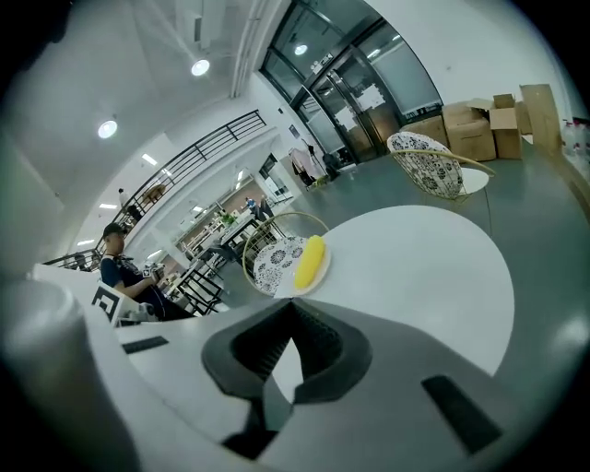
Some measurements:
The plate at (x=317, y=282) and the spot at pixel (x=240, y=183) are 18.1 ft apart.
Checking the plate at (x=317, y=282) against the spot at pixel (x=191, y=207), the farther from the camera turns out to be the spot at pixel (x=191, y=207).
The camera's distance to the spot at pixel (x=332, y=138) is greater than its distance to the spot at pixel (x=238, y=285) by 3.7 ft.
